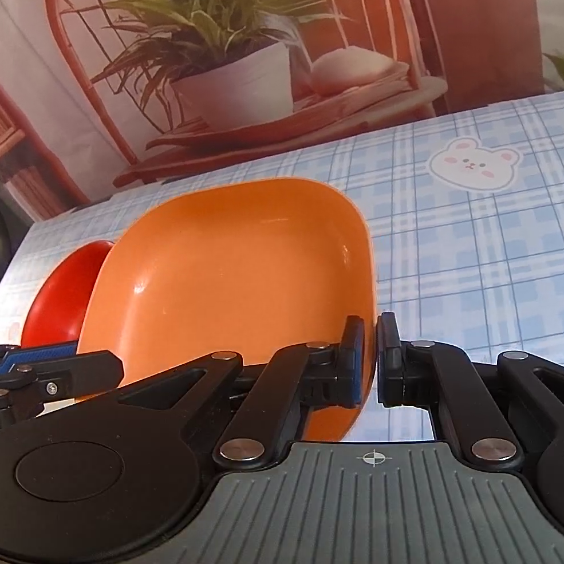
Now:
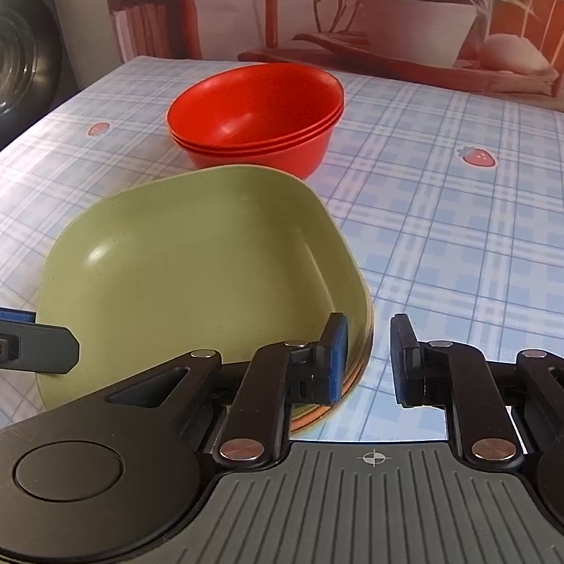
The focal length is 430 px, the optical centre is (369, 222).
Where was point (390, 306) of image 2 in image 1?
hidden
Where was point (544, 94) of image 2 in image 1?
[404, 91]
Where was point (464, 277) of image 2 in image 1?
hidden
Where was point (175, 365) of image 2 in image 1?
on the gripper
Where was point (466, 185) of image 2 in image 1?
hidden
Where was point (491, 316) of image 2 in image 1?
hidden
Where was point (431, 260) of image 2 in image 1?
hidden
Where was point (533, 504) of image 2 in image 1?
on the gripper
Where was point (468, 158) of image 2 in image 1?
hidden
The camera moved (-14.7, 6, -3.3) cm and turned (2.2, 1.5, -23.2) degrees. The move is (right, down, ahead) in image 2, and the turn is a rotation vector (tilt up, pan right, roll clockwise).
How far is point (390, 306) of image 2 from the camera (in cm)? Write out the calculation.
Same point in image 1: hidden, so can't triangulate
Estimated depth ≈ 21.9 cm
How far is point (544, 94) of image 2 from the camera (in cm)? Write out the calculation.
Same point in image 1: (404, 91)
Lens distortion: too large to triangulate
Estimated depth ≈ 49.9 cm
